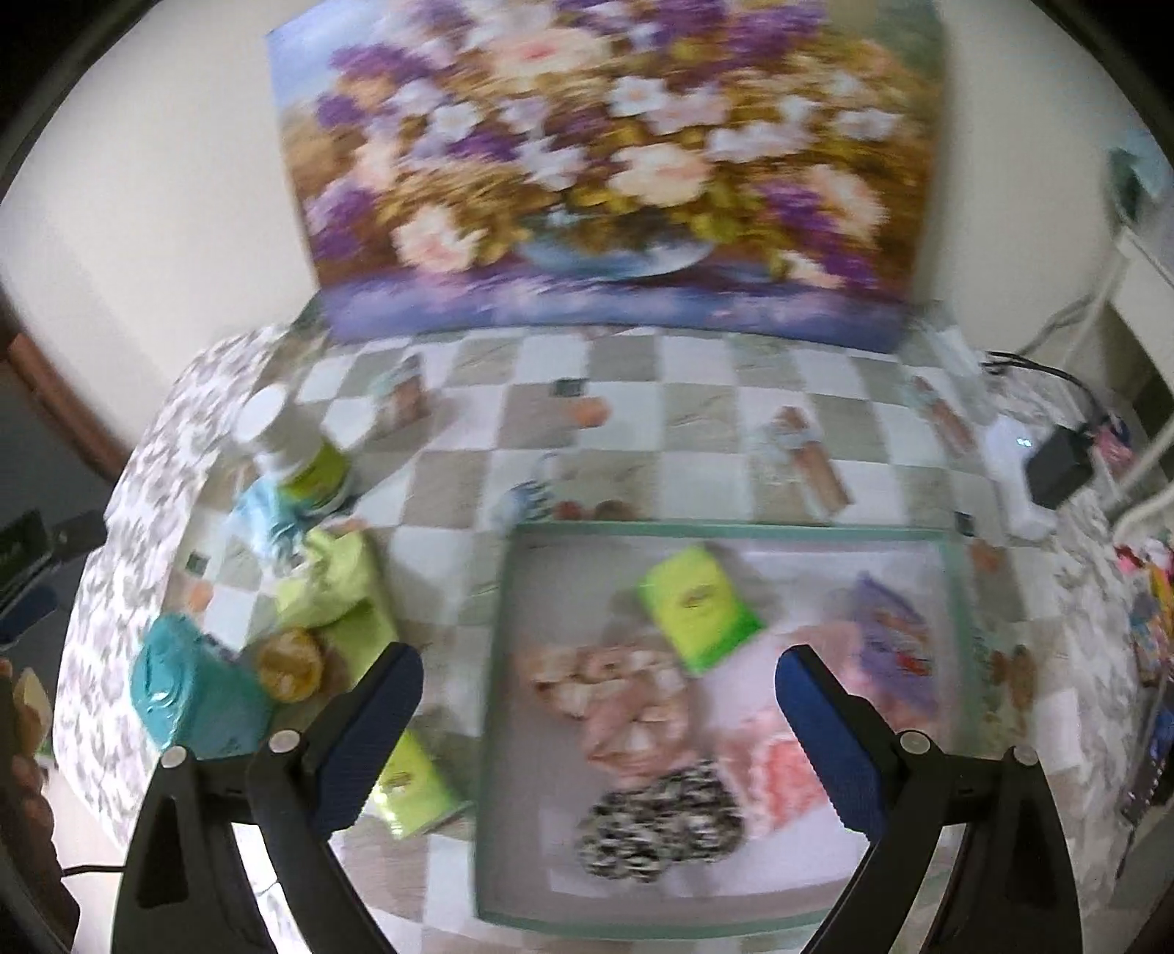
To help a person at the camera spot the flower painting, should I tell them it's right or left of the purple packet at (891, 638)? left
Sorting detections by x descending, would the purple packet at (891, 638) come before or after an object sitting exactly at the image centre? before
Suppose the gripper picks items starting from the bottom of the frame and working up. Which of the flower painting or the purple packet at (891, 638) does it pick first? the purple packet
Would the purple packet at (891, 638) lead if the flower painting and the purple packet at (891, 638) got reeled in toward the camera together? yes
